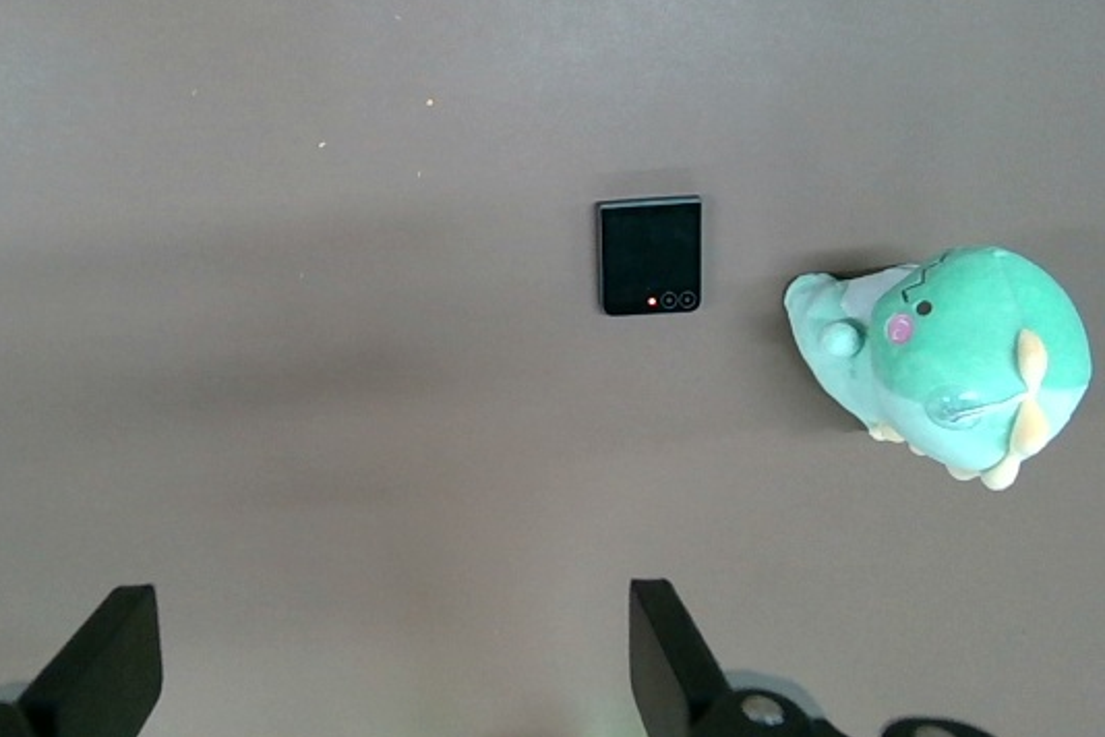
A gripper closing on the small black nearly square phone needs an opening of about 0.071 m.
